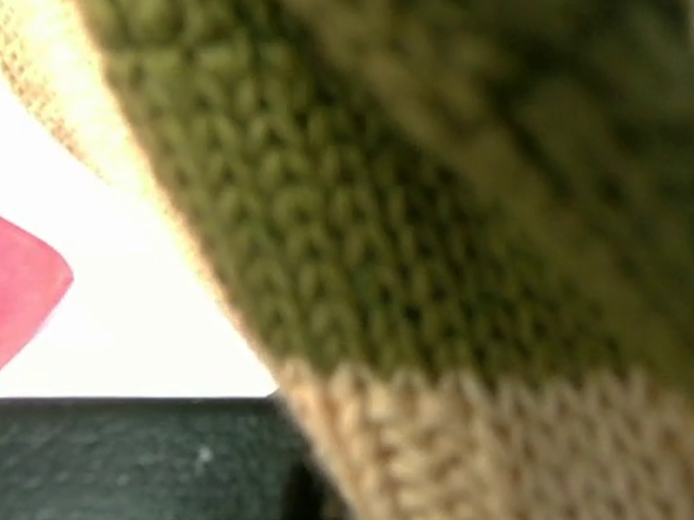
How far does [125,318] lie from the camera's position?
45.0cm

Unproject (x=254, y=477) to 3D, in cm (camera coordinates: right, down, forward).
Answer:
(-0.5, 1.1, 3.5)

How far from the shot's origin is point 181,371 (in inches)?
15.42

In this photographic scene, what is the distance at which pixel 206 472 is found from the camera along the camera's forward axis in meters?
0.034

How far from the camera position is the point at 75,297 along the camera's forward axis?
1.627 feet

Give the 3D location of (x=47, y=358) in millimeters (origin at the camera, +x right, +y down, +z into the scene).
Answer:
(-197, 64, 458)

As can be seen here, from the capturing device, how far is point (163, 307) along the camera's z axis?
17.41 inches

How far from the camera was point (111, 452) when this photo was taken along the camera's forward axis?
3.5 centimetres

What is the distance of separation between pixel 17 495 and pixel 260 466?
0.012 metres

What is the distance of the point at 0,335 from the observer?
18.47 inches

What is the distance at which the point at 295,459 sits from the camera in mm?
43

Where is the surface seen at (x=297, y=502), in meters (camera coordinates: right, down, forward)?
(-0.003, 0.016, 0.044)

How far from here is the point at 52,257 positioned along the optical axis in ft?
1.559
